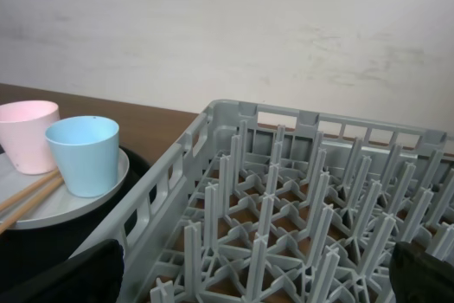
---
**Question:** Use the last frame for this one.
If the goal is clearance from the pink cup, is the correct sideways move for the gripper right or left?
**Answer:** right

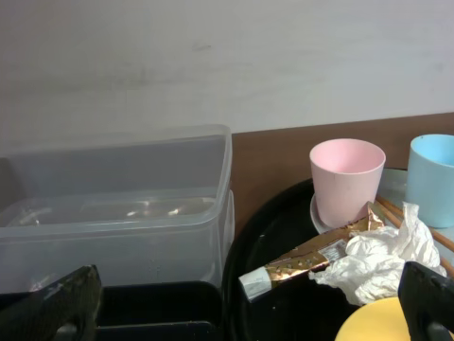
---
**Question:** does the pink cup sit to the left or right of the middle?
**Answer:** right

